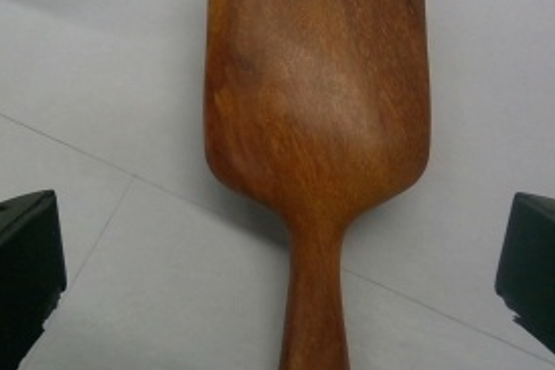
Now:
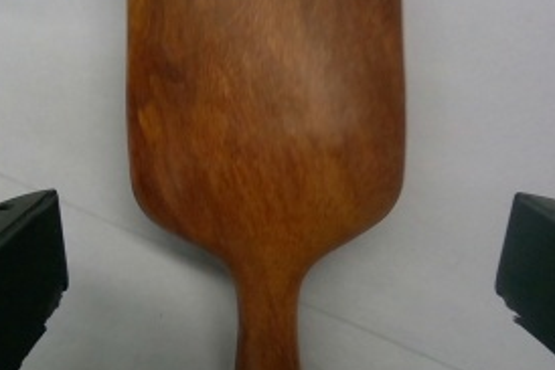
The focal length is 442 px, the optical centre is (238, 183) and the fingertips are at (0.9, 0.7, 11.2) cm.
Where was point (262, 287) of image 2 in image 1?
[312, 234]
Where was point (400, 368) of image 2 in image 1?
[429, 328]
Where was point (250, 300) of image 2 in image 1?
[301, 245]
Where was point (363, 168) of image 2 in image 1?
[396, 140]
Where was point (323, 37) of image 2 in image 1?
[363, 38]
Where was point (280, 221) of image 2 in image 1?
[328, 178]
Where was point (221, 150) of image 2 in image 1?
[281, 121]
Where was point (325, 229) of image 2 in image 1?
[364, 187]
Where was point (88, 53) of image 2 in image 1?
[164, 62]
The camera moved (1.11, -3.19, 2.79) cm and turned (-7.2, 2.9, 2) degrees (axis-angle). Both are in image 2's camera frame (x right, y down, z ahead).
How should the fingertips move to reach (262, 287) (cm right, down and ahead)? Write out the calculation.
Same point in image 1: (312, 234)
Lens distortion: small
Corrected for the turn = (312, 234) rotated by (7.2, -2.9, -2) degrees = (290, 176)
Disparity in y = 176 − 287 = -111 px
Pixels from centre = 176 − 183 = -7 px
Depth = (focal length × move down − pixels from centre × move ahead) ÷ disparity = (442 × (-3.19) − (-7) × 2.79) ÷ (-111) = (-1409.98 − (-19.53)) ÷ (-111) = -1390.45 ÷ (-111) = 12.5 cm
Right of the camera = (x − centre x) × depth ÷ focal length = (262 − 238) × 12.5 ÷ 442 = 0.7 cm
Down from the camera = (y − centre y) × depth ÷ focal length = (287 − 183) × 12.5 ÷ 442 = 2.9 cm
From the fingertips = (right, down, depth) − fingertips = (0.7, 2.9, 12.5) − (0.9, 0.7, 11.2) = (-0.2, 2.2, 1.3) cm
Between the fingers? no
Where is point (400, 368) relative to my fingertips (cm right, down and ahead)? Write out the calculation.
Same point in image 1: (429, 328)
Lens distortion: small
Corrected for the turn = (429, 328) rotated by (7.2, -2.9, -2) degrees = (401, 260)
Disparity in y = 260 − 368 = -108 px
Pixels from centre = 260 − 183 = 77 px
Depth = (focal length × move down − pixels from centre × move ahead) ÷ disparity = (442 × (-3.19) − 77 × 2.79) ÷ (-108) = (-1409.98 − 214.83) ÷ (-108) = -1624.81 ÷ (-108) = 15.0 cm
Right of the camera = (x − centre x) × depth ÷ focal length = (400 − 238) × 15.0 ÷ 442 = 5.5 cm
Down from the camera = (y − centre y) × depth ÷ focal length = (368 − 183) × 15.0 ÷ 442 = 6.3 cm
From the fingertips = (right, down, depth) − fingertips = (5.5, 6.3, 15.0) − (0.9, 0.7, 11.2) = (4.6, 5.6, 3.8) cm
Between the fingers? no
